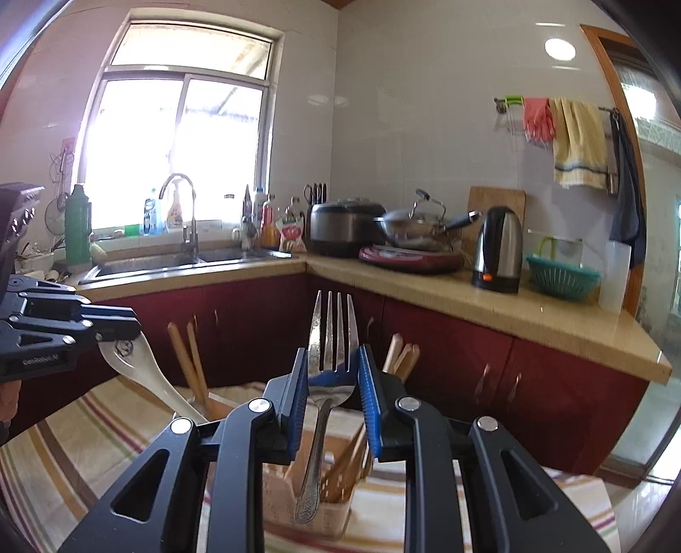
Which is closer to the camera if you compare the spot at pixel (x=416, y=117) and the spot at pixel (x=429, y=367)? The spot at pixel (x=429, y=367) is nearer the lens.
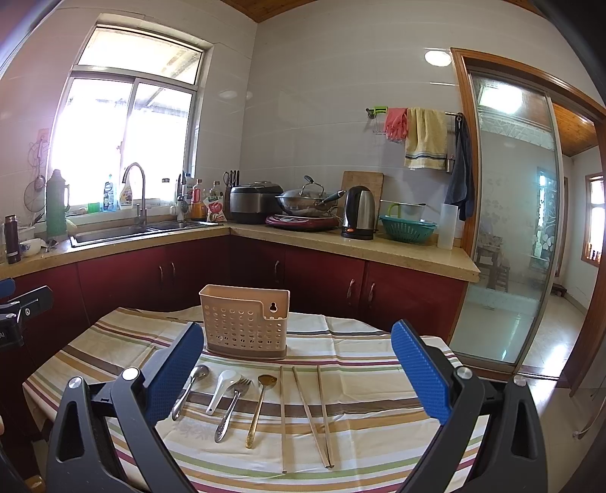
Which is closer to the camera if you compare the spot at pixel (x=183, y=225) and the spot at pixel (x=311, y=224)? The spot at pixel (x=311, y=224) is nearer the lens.
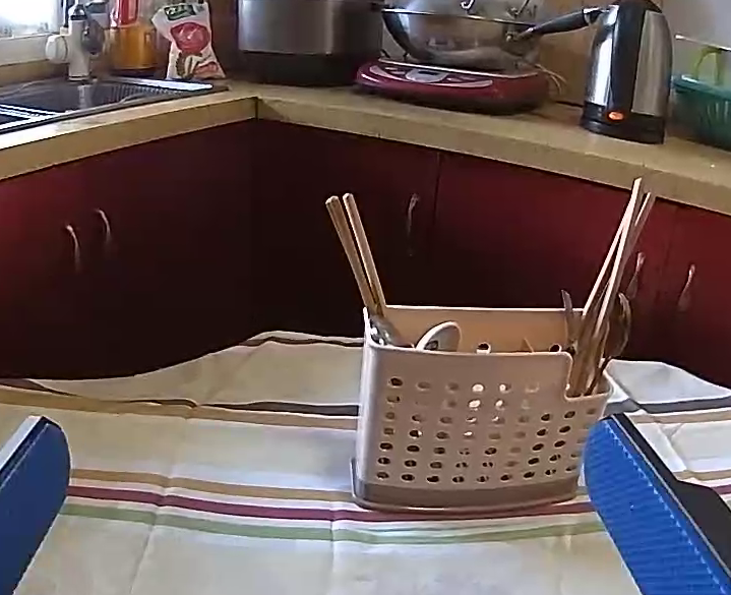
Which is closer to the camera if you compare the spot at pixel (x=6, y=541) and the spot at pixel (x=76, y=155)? The spot at pixel (x=6, y=541) is nearer the lens.
